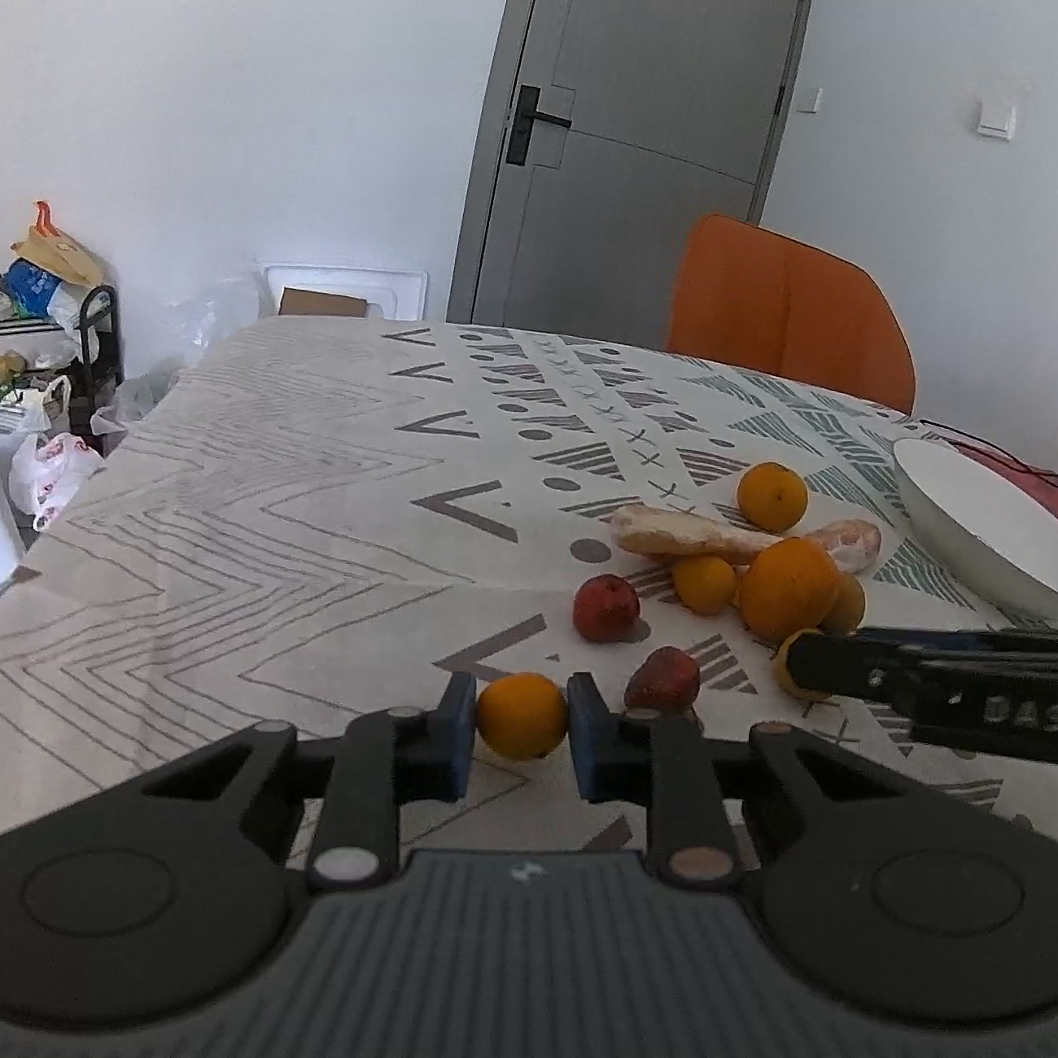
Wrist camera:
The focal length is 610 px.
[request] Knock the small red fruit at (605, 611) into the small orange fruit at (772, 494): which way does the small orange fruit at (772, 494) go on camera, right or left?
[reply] right
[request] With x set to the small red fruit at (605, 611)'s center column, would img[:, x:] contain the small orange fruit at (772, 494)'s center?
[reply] yes
